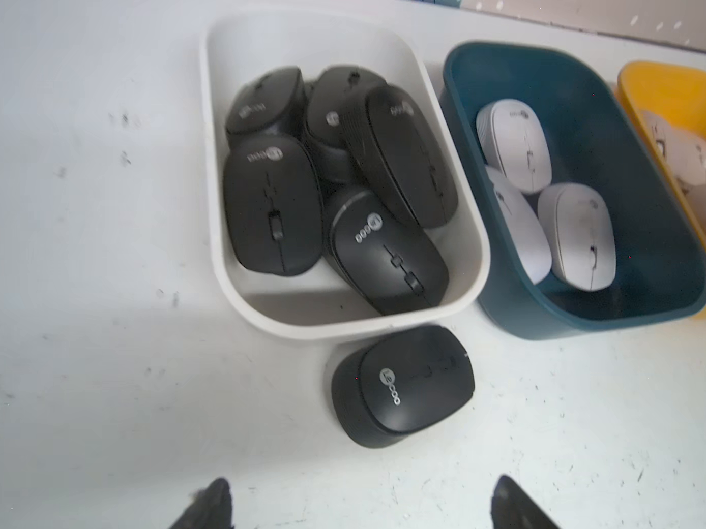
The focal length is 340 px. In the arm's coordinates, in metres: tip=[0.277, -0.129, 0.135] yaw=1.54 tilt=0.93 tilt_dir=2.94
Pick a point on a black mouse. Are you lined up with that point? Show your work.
Black mouse: at (404, 382)
Going straight down, the gripper lands at: (313, 479)
Gap right in the picture ≈ 0.047 m
Gap up in the picture ≈ 0.049 m
Picture right, in the arm's axes = (cos(yaw), sin(yaw)) = (cos(1.54), sin(1.54)) = (0.031, 1.000)
Picture up, in the arm's axes = (-sin(yaw), cos(yaw)) = (-1.000, 0.031)
Move = gap right × picture right + gap up × picture up = 0.047 × (0.031, 1.000) + 0.049 × (-1.000, 0.031) = (-0.048, 0.049) m
Goal = tip + move = (0.277, -0.129) + (-0.048, 0.049) = (0.229, -0.080) m
Distance to move = √((-0.048)² + 0.049²) = 0.069 m
Lined up (within 0.02 m)? 0.069 ≥ 0.02, so no
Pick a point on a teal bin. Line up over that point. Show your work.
Teal bin: at (658, 288)
Going straight down, the gripper lands at: (313, 479)
Gap right in the picture ≈ 0.255 m
Gap up in the picture ≈ 0.124 m
Picture right, in the arm's axes = (cos(yaw), sin(yaw)) = (cos(1.54), sin(1.54)) = (0.031, 1.000)
Picture up, in the arm's axes = (-sin(yaw), cos(yaw)) = (-1.000, 0.031)
Move = gap right × picture right + gap up × picture up = 0.255 × (0.031, 1.000) + 0.124 × (-1.000, 0.031) = (-0.116, 0.259) m
Goal = tip + move = (0.277, -0.129) + (-0.116, 0.259) = (0.161, 0.130) m
Distance to move = √((-0.116)² + 0.259²) = 0.284 m
Lined up to begin with (within 0.02 m)? 0.284 ≥ 0.02, so no
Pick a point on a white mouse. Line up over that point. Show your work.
White mouse: at (574, 214)
Going straight down, the gripper lands at: (313, 479)
Gap right in the picture ≈ 0.203 m
Gap up in the picture ≈ 0.187 m
Picture right, in the arm's axes = (cos(yaw), sin(yaw)) = (cos(1.54), sin(1.54)) = (0.031, 1.000)
Picture up, in the arm's axes = (-sin(yaw), cos(yaw)) = (-1.000, 0.031)
Move = gap right × picture right + gap up × picture up = 0.203 × (0.031, 1.000) + 0.187 × (-1.000, 0.031) = (-0.181, 0.209) m
Goal = tip + move = (0.277, -0.129) + (-0.181, 0.209) = (0.096, 0.080) m
Distance to move = √((-0.181)² + 0.209²) = 0.276 m
Lined up to begin with (within 0.02 m)? 0.276 ≥ 0.02, so no
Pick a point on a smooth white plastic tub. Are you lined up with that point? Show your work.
Smooth white plastic tub: at (313, 32)
Going straight down, the gripper lands at: (313, 479)
Gap right in the picture ≈ -0.024 m
Gap up in the picture ≈ 0.306 m
Picture right, in the arm's axes = (cos(yaw), sin(yaw)) = (cos(1.54), sin(1.54)) = (0.031, 1.000)
Picture up, in the arm's axes = (-sin(yaw), cos(yaw)) = (-1.000, 0.031)
Move = gap right × picture right + gap up × picture up = -0.024 × (0.031, 1.000) + 0.306 × (-1.000, 0.031) = (-0.307, -0.015) m
Goal = tip + move = (0.277, -0.129) + (-0.307, -0.015) = (-0.030, -0.144) m
Distance to move = √((-0.307)² + (-0.015)²) = 0.307 m
Lined up (within 0.02 m)? 0.307 ≥ 0.02, so no
